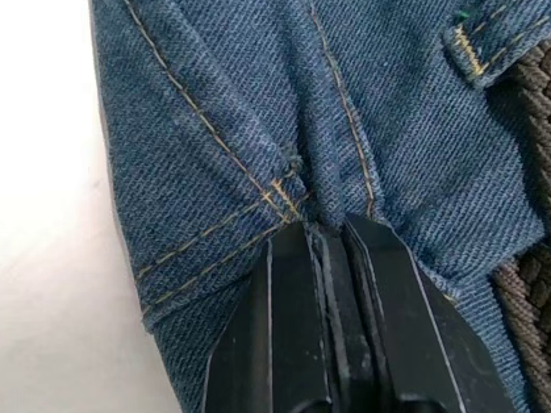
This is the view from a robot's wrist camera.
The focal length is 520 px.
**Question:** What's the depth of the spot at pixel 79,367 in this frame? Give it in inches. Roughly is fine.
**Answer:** Around 4 in

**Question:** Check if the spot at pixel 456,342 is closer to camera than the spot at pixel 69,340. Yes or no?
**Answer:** Yes

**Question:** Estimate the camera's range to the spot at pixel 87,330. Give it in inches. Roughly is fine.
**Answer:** Around 4 in

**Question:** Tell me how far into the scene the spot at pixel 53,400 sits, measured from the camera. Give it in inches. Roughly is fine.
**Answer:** Around 4 in

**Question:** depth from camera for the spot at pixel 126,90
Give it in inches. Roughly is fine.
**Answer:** Around 4 in

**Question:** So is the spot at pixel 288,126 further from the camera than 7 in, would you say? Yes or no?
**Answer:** No

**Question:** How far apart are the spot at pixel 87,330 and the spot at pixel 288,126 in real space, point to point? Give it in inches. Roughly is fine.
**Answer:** Around 2 in

